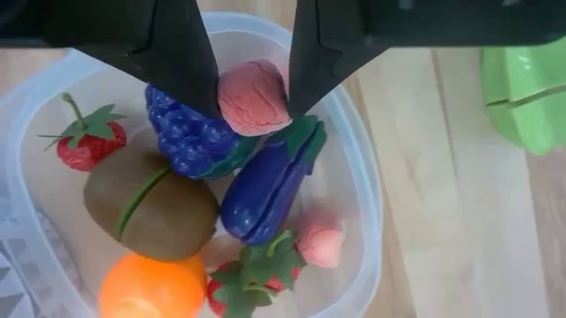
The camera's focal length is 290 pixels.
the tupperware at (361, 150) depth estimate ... 18 centimetres.
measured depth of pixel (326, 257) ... 15 centimetres.
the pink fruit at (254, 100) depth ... 10 centimetres.
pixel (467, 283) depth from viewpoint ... 19 centimetres.
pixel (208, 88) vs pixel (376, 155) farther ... Pixel (376, 155).
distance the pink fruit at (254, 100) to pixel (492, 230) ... 18 centimetres.
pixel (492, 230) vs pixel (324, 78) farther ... Pixel (492, 230).
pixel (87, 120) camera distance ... 15 centimetres.
